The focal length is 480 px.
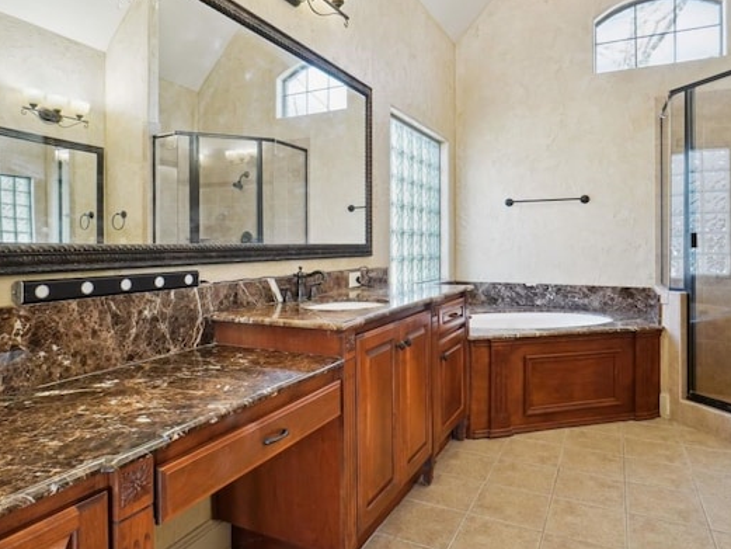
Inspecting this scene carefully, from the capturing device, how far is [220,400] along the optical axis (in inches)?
43.1

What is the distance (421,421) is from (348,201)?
3.96 feet

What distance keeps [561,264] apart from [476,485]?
6.94 ft

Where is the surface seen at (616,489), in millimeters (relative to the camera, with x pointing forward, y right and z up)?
(2227, 1171, -1000)

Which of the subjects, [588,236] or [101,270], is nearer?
[101,270]

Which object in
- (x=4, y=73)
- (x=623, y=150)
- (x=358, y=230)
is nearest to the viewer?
(x=4, y=73)

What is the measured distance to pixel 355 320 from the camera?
1.57 m

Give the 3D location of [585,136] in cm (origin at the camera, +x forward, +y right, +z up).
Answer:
(366, 170, 106)

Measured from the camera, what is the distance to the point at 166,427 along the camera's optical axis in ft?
3.06

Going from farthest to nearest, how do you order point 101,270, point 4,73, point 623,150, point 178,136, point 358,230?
point 623,150
point 358,230
point 178,136
point 101,270
point 4,73

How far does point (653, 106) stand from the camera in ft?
11.3

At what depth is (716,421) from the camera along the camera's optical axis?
9.26 ft

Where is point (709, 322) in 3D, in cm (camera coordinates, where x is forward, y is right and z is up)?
(311, 226, -31)

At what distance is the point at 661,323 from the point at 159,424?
3266 millimetres

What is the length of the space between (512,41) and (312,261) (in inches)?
111

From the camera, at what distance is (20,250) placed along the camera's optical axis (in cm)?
117

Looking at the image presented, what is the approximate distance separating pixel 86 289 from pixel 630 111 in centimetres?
372

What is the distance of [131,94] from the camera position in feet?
4.70

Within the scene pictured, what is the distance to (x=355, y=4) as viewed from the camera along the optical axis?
8.67ft

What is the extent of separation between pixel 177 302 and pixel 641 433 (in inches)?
109

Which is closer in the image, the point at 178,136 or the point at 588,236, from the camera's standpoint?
the point at 178,136

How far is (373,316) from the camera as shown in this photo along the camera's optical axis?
1.69m
